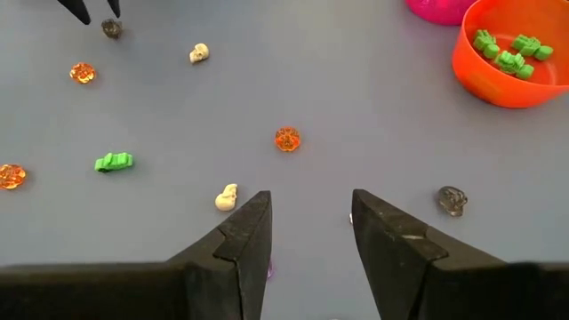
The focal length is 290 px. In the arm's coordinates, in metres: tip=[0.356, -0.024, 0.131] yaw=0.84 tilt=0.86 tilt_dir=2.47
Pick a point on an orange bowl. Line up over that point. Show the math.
Orange bowl: pixel (534, 18)
Where the gripper would land: (308, 263)
Error right in the picture ≈ 0.234 m
Error up in the picture ≈ 0.224 m
Picture right, in the arm's axes = (cos(yaw), sin(yaw)) = (cos(0.84), sin(0.84)) = (0.667, 0.745)
Picture up, in the arm's axes = (-sin(yaw), cos(yaw)) = (-0.745, 0.667)
Move = error right × picture right + error up × picture up = 0.234 × (0.667, 0.745) + 0.224 × (-0.745, 0.667) = (-0.011, 0.324) m
New position = tip + move = (0.356, -0.024) + (-0.011, 0.324) = (0.345, 0.300) m
Distance to move = √((-0.011)² + 0.324²) = 0.324 m
Lined up before the move (within 0.02 m)? 0.324 ≥ 0.02, so no
